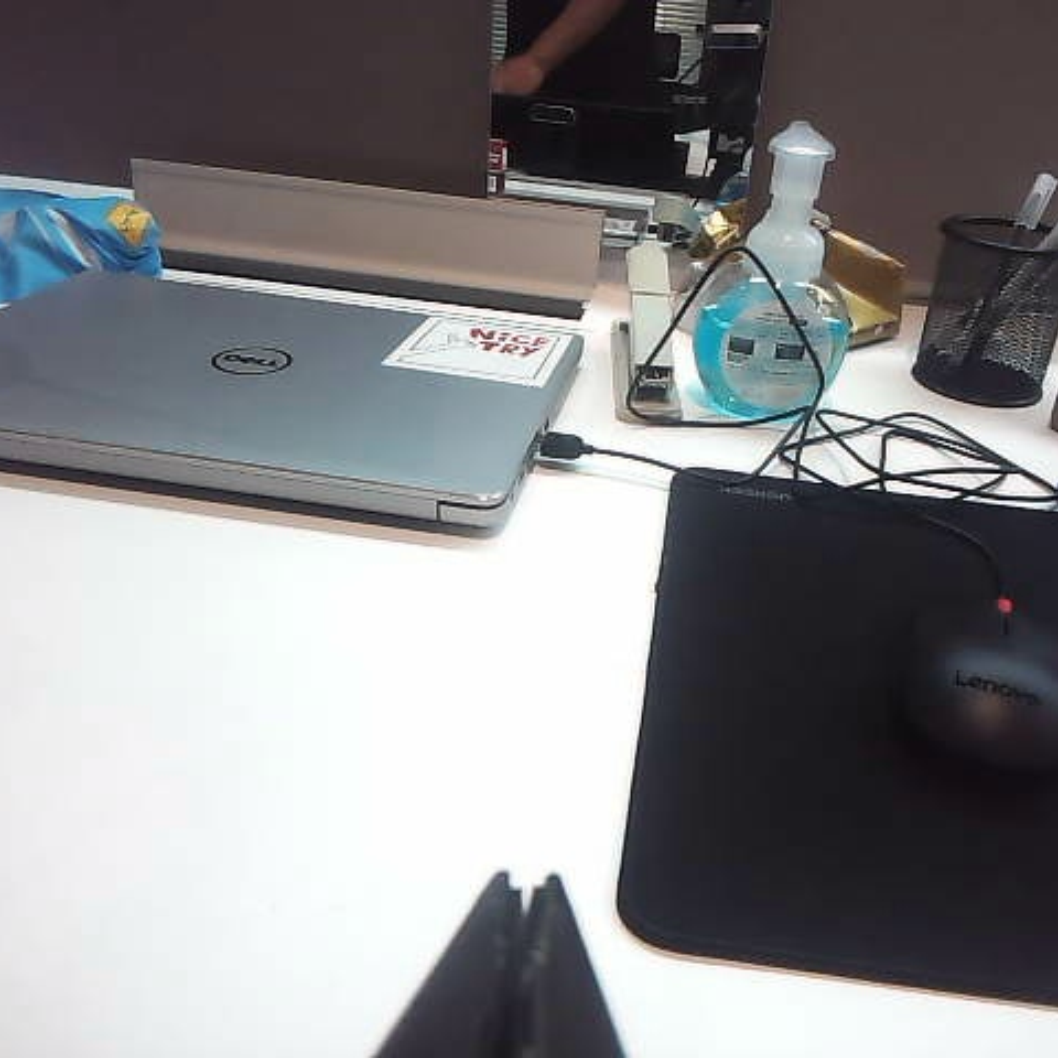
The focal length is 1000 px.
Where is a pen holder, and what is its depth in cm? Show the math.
Pixel: (999, 296)
Edge pixels: (978, 404), (1017, 230)
Apparent size = sqrt((1017 - 978)^2 + (404 - 230)^2) = 178 px
Real size ≈ 11.5 cm
Depth = focal length * real size / apparent size = 1000 * 11.5 / 178 = 64.6 cm
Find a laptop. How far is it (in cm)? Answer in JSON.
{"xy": [397, 413], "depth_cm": 49.8}
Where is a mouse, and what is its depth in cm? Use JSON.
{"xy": [995, 684], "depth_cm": 33.3}
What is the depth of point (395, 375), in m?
0.538
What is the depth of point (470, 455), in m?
0.464
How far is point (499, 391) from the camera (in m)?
0.533
